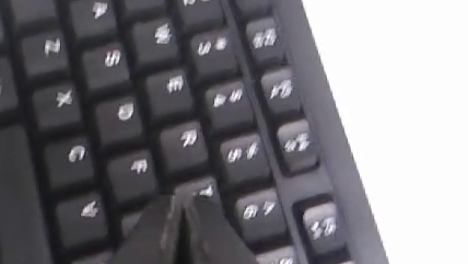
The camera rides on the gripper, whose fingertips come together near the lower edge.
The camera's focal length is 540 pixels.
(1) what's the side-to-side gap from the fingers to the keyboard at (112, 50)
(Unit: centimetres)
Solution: I'd say 2.3 cm left.
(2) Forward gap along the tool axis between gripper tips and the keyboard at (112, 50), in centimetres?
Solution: Roughly 8.3 cm.
